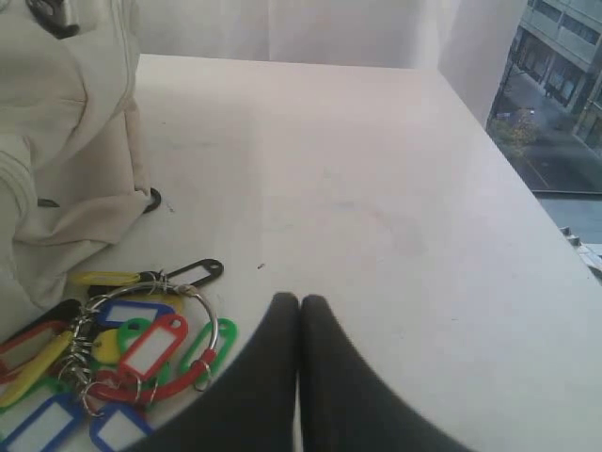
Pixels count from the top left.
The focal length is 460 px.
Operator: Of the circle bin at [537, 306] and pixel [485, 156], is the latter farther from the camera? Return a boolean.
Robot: not in frame
Operator: I'm trying to tell which is farther from the camera, pixel [23, 427] or pixel [455, 46].
Robot: pixel [455, 46]
Operator: how far away is pixel [334, 16] from the camera in this shot
Use cm. Roughly is fine. Leave out the unit.
Robot: 73
Operator: What's the camera depth reading for the key tags at [123, 349], in cm? Roughly is fine. Leave out the unit.
Robot: 28
